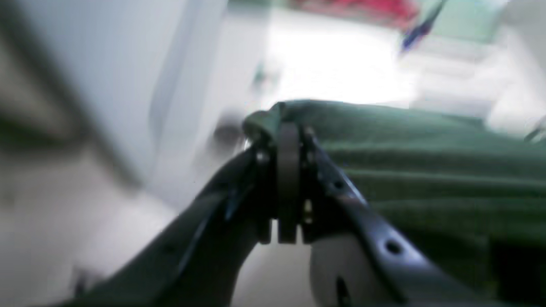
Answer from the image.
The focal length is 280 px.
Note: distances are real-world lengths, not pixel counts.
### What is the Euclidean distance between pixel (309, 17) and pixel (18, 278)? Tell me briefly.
0.729 m

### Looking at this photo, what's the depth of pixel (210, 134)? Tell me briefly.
Around 0.505 m.

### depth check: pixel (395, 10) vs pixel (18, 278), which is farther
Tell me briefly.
Pixel (395, 10) is deeper.

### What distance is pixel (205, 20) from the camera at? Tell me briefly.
Estimated at 0.663 m.

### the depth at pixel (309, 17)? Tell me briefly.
Depth: 0.702 m.

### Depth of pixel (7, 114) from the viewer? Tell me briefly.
Around 0.452 m.

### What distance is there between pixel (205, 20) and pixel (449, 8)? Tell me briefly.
About 0.700 m, straight-line.

